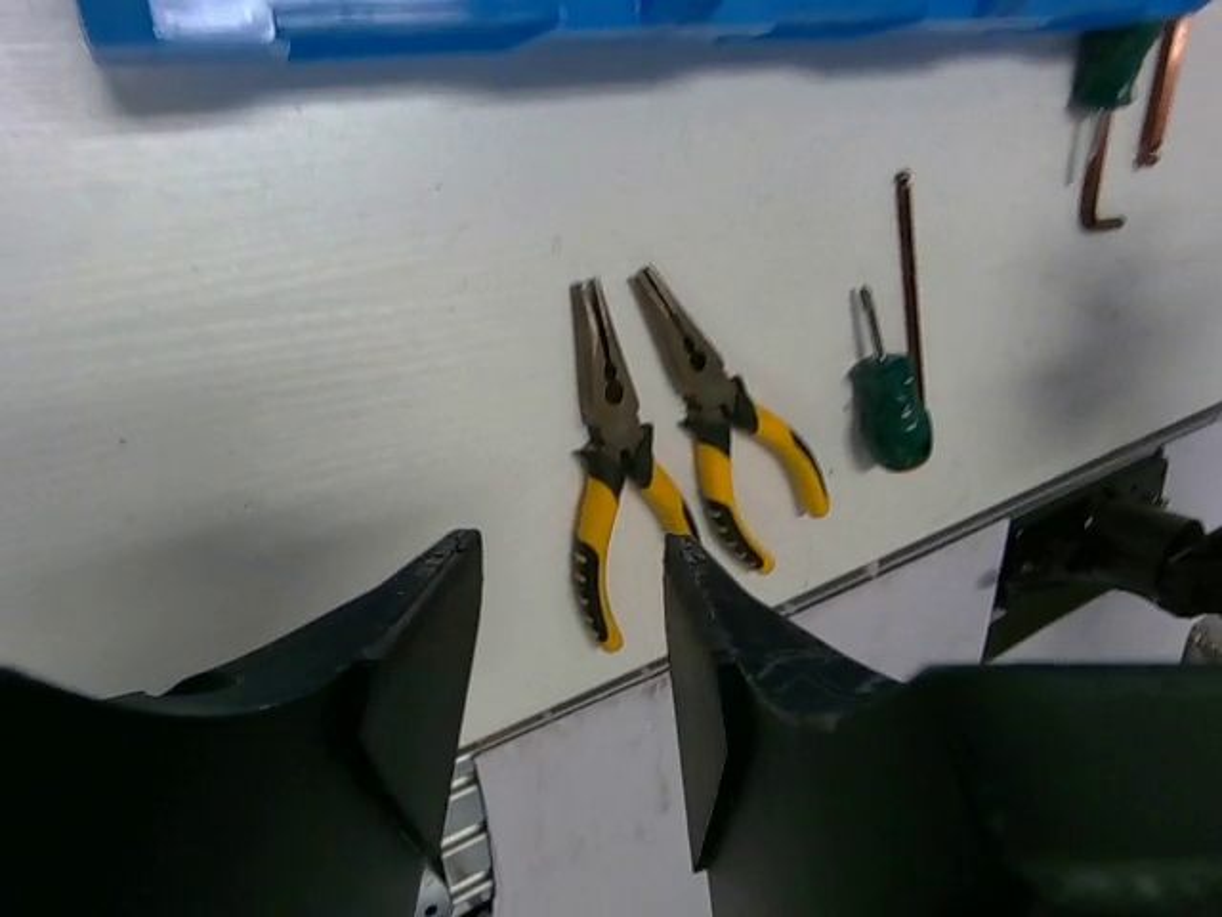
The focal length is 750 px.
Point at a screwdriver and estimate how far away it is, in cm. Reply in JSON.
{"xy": [892, 419], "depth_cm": 37.3}
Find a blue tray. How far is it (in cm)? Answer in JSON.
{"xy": [231, 33], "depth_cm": 16.8}
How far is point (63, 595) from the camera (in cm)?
23.0
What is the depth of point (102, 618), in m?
0.238
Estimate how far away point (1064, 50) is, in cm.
39.8
